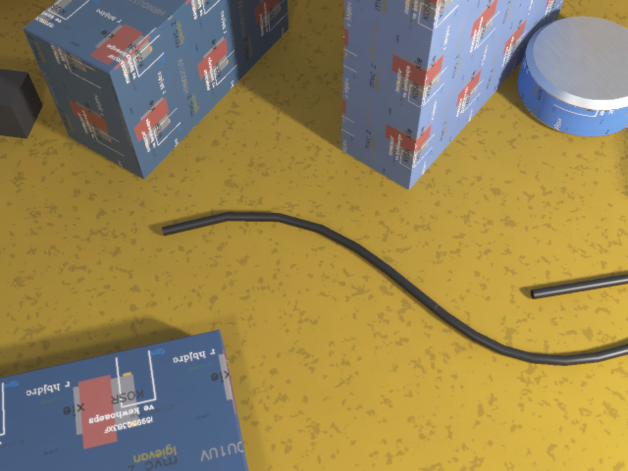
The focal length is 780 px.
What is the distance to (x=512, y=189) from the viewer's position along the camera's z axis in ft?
1.640

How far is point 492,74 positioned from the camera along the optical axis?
20.25 inches

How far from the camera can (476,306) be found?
455mm

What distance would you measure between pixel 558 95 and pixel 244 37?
0.211m

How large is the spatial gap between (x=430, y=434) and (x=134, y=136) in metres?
0.245

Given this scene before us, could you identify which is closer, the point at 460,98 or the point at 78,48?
the point at 78,48

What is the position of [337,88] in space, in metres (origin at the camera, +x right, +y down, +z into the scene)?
(0.016, -0.103, 0.549)

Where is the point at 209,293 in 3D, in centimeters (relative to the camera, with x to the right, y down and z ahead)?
(-6.2, 3.4, 46.2)

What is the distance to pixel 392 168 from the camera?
495 mm

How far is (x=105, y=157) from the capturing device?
51.7cm

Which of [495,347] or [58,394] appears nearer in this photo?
[58,394]

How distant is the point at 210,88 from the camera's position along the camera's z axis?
1.720 ft

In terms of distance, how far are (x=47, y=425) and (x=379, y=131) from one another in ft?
0.817

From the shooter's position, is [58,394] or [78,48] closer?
[58,394]

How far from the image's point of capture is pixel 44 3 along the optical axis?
0.600 m

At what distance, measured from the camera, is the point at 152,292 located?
18.21 inches

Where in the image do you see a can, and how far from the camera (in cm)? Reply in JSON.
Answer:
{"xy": [577, 77], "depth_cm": 50.4}

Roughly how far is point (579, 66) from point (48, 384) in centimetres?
37.7
